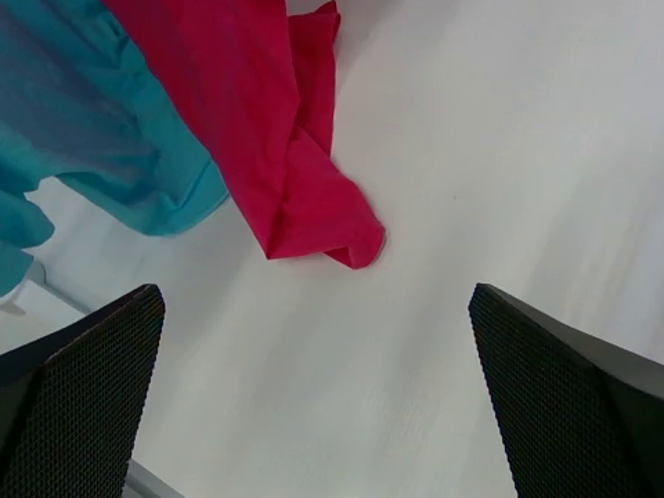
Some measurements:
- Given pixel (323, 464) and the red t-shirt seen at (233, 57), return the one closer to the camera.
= pixel (323, 464)
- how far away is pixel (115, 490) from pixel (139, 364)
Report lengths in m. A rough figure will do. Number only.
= 0.03
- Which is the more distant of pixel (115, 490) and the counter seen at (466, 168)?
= counter seen at (466, 168)
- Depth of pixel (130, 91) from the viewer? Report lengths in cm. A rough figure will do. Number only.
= 57
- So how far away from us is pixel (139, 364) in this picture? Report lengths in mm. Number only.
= 132
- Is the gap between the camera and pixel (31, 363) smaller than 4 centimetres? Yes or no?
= no
